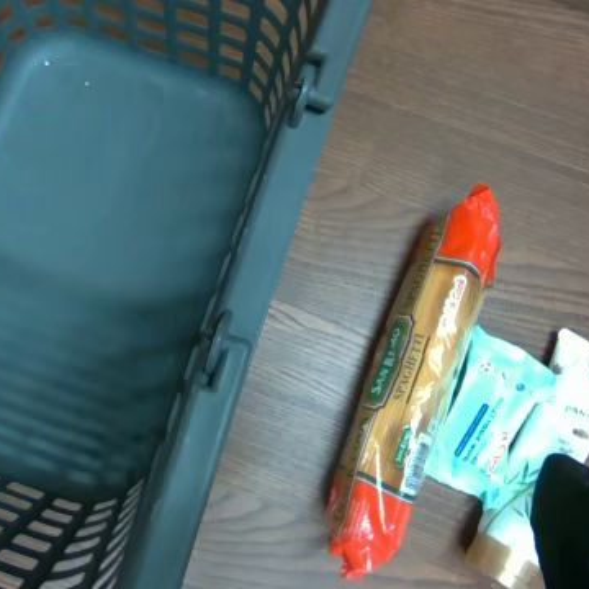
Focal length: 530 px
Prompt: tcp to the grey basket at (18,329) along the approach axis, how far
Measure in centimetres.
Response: For the fingertips to be even with the grey basket at (18,329), the arm must advance 29.6 cm.

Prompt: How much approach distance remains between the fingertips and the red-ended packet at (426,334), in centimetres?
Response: The axial distance from the jaws to the red-ended packet at (426,334) is 28.4 cm.

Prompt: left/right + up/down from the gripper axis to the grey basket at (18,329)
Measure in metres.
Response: In the gripper's own frame, pointing the fingers straight at the grey basket at (18,329) calls for a shift of 0.180 m to the left and 0.138 m down.

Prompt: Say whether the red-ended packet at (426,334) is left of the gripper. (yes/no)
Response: no

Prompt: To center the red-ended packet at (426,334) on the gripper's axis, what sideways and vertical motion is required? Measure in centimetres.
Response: The alignment correction needed for the red-ended packet at (426,334) in the gripper's own frame is 14.0 cm to the right and 13.4 cm down.

